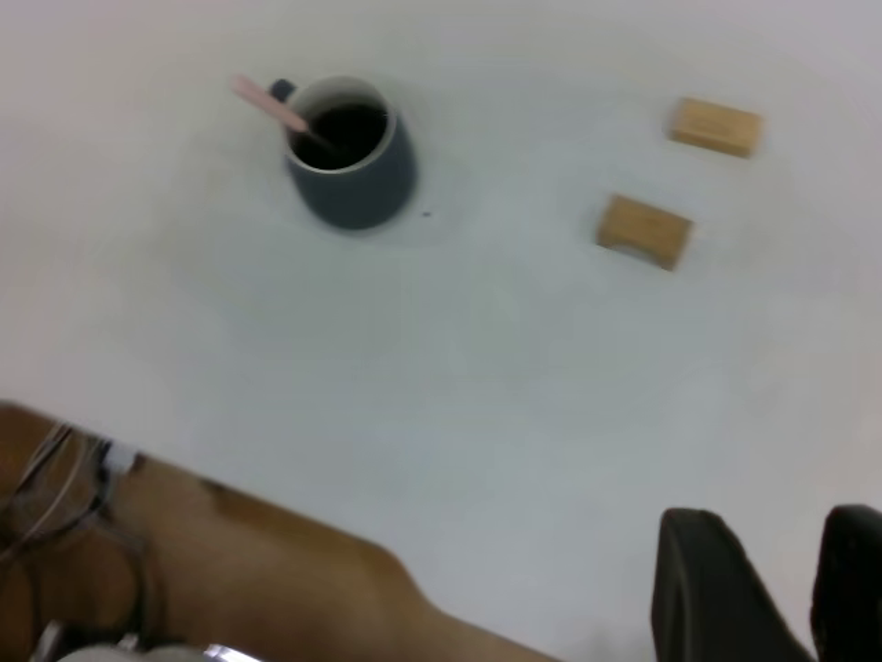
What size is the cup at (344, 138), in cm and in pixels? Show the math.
True size ≈ 10.9 cm
Edge pixels: (330, 77), (366, 227)
Size in the image = √((366 − 330)² + (227 − 77)²) = 154 px
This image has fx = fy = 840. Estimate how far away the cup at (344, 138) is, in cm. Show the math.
Depth = focal length × true size ÷ size in the image = 840 × 10.9 ÷ 154 = 59.5 cm
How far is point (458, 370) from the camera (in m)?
0.597
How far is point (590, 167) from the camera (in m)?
0.635
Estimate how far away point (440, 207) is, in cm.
63.8
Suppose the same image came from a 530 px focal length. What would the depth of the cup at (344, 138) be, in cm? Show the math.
Depth = focal length × true size ÷ size in the image = 530 × 10.9 ÷ 154 = 37.5 cm
